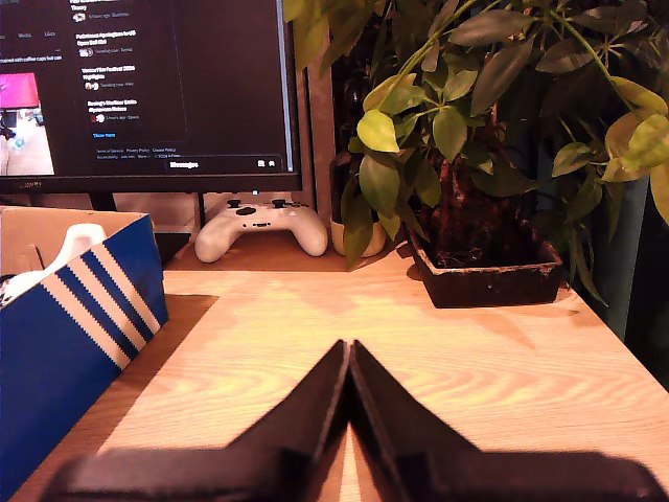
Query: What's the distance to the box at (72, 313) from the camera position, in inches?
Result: 12.7 in
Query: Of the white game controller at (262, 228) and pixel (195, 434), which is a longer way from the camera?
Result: the white game controller at (262, 228)
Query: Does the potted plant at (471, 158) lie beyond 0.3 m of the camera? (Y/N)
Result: Y
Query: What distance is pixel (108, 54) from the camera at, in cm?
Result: 42.7 cm
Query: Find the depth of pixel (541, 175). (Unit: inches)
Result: 17.6 in
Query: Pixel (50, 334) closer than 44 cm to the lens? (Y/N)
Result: Y
